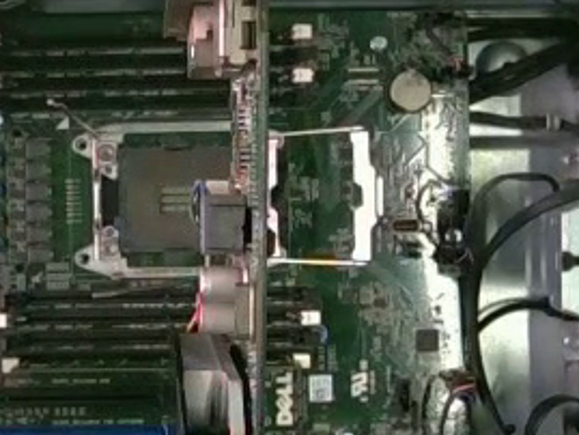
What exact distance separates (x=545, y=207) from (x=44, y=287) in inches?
9.14

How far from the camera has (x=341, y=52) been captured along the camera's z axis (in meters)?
0.42

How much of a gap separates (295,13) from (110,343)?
0.602ft

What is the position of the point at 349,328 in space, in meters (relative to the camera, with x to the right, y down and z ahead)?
(0.029, 0.055, 0.425)

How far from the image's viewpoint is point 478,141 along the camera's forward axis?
1.441 feet

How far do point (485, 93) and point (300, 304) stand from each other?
5.53 inches

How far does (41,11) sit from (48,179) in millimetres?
81

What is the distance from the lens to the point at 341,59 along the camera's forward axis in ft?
1.38

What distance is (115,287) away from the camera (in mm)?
409

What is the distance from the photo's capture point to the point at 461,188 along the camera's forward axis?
1.407 feet

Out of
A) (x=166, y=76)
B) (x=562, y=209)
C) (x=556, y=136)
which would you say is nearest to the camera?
(x=562, y=209)

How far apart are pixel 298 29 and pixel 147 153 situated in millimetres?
93

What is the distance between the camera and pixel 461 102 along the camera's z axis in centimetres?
43.0

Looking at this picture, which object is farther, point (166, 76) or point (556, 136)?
point (556, 136)

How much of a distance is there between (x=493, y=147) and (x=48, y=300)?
0.23m

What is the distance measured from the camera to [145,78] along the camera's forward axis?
409mm

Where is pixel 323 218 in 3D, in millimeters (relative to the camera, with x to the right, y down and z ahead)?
(16, 1, 421)

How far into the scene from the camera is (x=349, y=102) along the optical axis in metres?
0.42

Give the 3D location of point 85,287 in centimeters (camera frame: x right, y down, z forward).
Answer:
(-10.0, 3.4, 40.8)

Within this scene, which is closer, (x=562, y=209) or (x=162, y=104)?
(x=562, y=209)

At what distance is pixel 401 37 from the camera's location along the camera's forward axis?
1.394 ft

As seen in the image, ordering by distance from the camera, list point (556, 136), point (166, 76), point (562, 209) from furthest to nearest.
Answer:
point (556, 136) → point (166, 76) → point (562, 209)
